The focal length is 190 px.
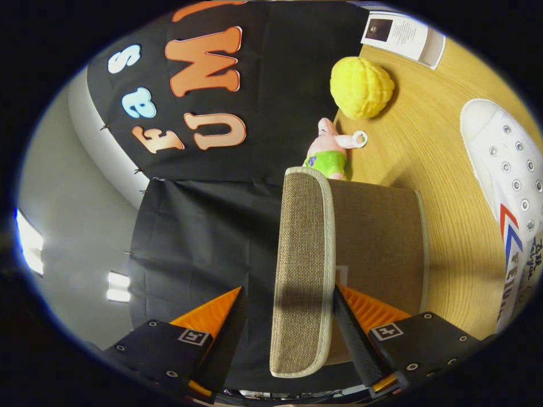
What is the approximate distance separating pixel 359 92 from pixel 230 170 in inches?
39.04

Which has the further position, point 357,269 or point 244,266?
point 244,266

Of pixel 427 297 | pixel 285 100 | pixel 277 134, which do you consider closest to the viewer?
pixel 427 297

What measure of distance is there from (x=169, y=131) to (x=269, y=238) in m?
0.892

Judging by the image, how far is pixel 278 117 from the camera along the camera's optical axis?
723 mm

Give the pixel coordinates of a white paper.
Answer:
(404, 37)

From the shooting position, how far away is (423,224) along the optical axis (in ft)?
0.616

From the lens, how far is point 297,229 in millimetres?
139

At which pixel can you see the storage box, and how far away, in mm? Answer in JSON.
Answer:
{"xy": [378, 249], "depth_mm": 171}

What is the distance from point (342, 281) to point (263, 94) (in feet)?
2.445

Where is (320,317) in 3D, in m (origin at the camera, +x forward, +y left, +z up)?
(0.108, -0.034, -0.096)

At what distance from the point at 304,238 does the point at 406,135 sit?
0.278 meters

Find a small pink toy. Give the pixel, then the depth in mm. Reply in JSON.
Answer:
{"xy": [331, 150], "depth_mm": 447}

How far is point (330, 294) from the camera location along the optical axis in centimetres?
11.6

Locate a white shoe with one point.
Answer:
(514, 186)

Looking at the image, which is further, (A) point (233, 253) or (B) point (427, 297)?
(A) point (233, 253)

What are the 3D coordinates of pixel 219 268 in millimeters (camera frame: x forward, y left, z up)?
(961, 302, -413)

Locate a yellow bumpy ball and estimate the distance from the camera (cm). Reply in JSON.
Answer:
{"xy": [361, 87], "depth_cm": 23.1}

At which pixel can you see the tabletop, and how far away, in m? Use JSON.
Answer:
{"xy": [429, 170], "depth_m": 0.185}

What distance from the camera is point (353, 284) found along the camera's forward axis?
154 millimetres

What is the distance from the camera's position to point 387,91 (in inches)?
8.61

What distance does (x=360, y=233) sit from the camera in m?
0.176

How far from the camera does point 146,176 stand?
1.342m
